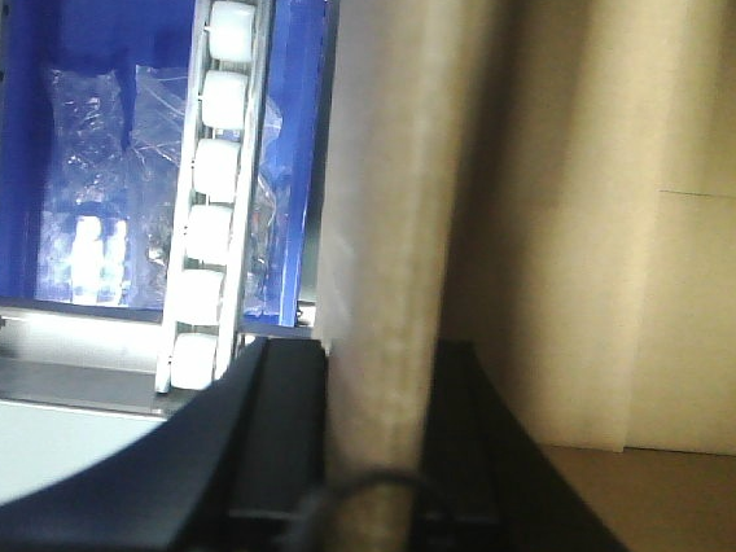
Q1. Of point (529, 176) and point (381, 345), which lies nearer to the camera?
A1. point (381, 345)

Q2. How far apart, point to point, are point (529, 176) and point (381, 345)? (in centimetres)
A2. 25.8 centimeters

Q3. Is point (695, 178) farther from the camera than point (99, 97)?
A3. no

